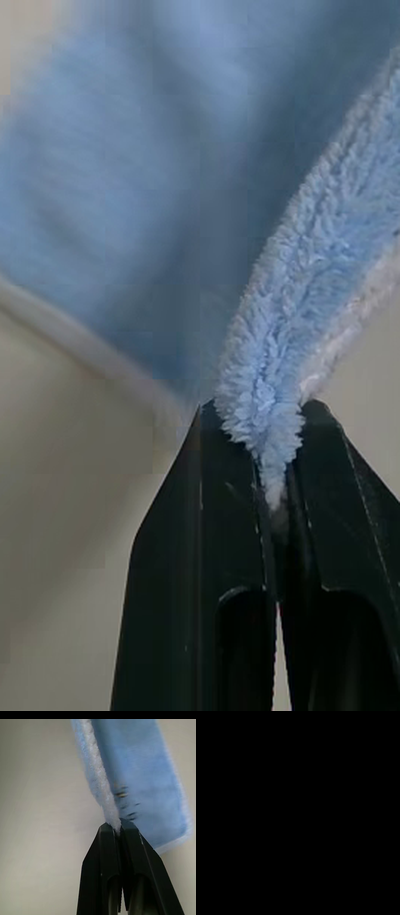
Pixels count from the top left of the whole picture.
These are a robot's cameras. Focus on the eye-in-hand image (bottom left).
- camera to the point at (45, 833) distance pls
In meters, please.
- 0.175 m
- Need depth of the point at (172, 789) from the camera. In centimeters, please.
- 23.5 cm
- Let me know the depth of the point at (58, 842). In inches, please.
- 6.9 in
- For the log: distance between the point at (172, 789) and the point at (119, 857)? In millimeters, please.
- 202 mm
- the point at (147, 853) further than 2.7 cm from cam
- yep
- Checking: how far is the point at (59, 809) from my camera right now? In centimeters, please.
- 18.4 cm
